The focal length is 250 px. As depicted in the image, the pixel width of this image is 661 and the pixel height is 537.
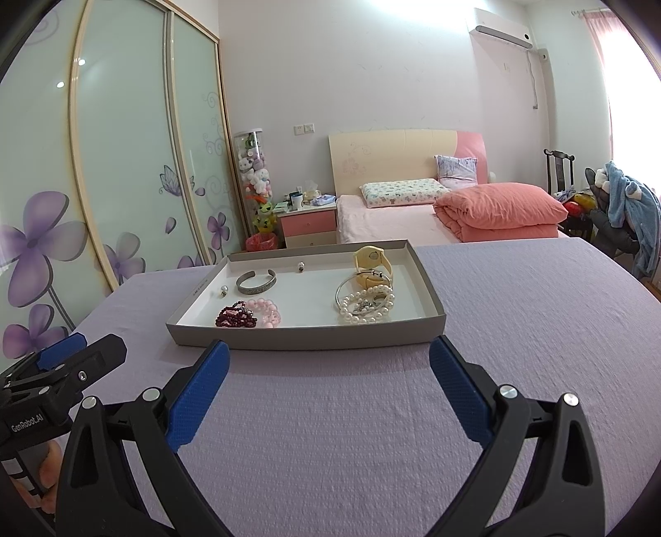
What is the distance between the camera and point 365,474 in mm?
136

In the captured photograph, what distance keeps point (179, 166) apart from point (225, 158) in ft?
2.438

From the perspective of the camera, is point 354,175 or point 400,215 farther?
point 354,175

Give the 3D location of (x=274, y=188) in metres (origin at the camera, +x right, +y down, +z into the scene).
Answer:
(-0.507, -0.726, 2.219)

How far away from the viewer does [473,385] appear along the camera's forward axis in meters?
0.066

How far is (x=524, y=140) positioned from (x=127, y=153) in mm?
3328

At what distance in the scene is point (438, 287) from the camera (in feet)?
1.102

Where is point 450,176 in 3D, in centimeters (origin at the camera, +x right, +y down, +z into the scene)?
(104.6, -79.6, 193.4)

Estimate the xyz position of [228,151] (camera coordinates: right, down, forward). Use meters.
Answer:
(-0.914, -1.043, 1.983)

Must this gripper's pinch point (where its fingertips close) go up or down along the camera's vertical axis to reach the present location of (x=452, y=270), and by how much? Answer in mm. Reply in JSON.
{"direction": "up", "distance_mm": 33}

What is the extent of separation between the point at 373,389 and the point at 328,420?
49 millimetres

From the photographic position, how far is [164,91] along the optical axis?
1.015m

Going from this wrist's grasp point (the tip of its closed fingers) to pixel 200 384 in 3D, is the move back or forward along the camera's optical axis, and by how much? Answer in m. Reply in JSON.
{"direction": "back", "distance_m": 0.054}

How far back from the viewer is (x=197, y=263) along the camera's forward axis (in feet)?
4.877

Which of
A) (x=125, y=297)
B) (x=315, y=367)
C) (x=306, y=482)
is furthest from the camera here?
(x=125, y=297)

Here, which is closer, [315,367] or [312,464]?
[312,464]

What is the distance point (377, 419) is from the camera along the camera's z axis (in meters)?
0.178

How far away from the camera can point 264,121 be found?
6.362 feet

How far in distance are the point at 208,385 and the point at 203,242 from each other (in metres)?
1.653

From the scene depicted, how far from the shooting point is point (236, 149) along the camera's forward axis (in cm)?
188.1

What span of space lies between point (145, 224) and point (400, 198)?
1628 mm

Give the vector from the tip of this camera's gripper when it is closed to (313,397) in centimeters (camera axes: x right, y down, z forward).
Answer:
(-1.6, 7.9, 7.8)

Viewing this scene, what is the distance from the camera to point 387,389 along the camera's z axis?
0.204 metres

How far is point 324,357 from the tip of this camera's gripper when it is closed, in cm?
13.3

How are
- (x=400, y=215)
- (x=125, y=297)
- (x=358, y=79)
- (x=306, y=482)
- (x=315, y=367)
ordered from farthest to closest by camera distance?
(x=358, y=79), (x=400, y=215), (x=125, y=297), (x=315, y=367), (x=306, y=482)

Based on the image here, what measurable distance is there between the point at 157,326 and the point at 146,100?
1.357m

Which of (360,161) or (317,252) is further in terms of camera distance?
(360,161)
